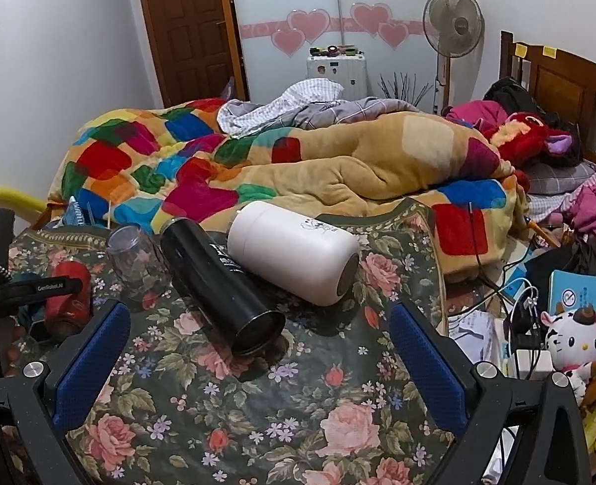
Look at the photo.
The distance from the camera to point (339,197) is 0.620 meters.
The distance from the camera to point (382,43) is 1.711 meters.
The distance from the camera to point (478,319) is 0.456 meters.
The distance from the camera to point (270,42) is 1.750 meters.
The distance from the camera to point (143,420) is 0.240 meters.
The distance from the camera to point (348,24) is 1.646 meters.
